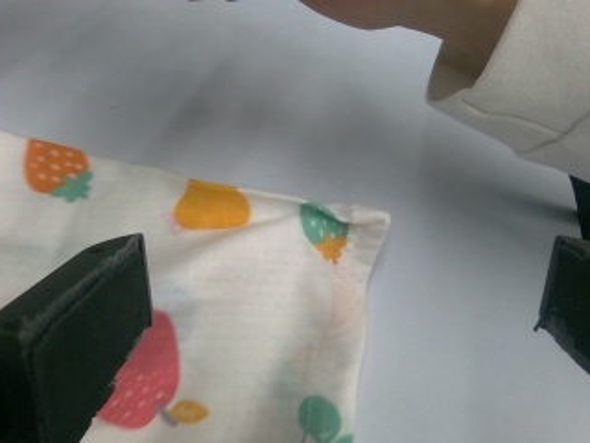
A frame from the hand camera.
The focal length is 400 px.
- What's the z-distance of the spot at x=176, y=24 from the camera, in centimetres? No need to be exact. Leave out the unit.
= 22
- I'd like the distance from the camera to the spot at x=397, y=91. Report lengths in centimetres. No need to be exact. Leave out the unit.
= 24
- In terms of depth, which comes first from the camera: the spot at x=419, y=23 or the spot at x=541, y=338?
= spot at x=419, y=23
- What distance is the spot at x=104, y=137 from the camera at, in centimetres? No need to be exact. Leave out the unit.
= 17
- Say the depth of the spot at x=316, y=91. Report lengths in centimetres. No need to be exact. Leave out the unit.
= 22
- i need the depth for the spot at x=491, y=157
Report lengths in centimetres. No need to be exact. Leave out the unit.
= 24
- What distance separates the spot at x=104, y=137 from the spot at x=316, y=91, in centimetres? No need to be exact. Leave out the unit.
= 11
